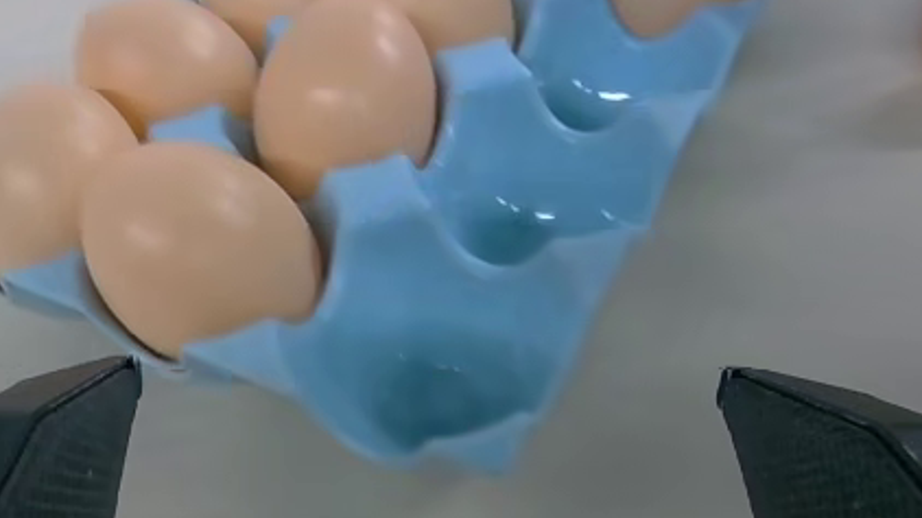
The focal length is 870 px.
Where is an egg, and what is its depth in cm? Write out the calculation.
Location: (344, 95)
Opposite edges: (254, 115), (430, 62)
Apparent size = √((430 - 254)² + (115 - 62)²) = 184 px
True size ≈ 3.9 cm
Distance = focal length · true size / apparent size = 870 · 3.9 / 184 = 18.4 cm
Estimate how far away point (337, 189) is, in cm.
16.2
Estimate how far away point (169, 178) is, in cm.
15.1
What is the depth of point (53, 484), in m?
0.076
